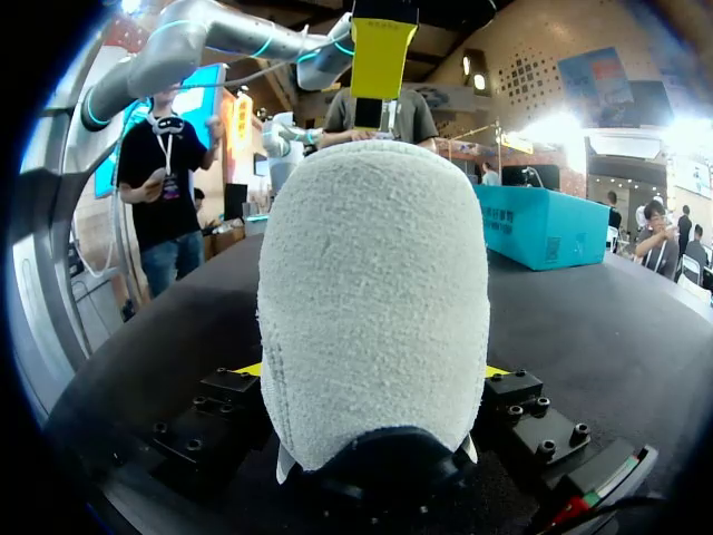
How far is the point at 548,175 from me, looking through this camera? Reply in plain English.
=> Roughly 400.0 centimeters from the viewpoint.
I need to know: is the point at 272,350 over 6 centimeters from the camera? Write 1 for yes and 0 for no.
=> 0
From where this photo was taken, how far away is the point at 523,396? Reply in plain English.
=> Close to 6.2 centimeters.
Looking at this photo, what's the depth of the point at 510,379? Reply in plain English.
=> Somewhere near 7.1 centimeters.
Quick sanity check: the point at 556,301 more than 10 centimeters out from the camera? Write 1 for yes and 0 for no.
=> 1
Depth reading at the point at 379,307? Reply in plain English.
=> It's 4.6 centimeters away.
